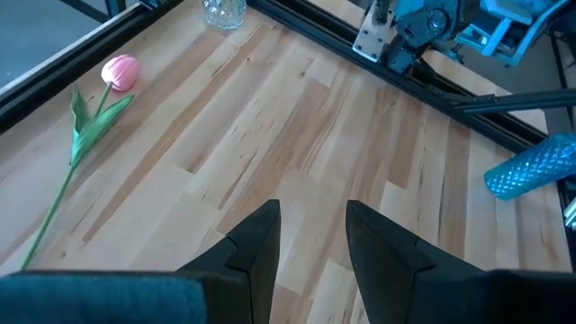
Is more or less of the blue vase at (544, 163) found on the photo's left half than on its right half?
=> Less
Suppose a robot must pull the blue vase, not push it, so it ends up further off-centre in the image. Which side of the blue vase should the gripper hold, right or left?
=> Right
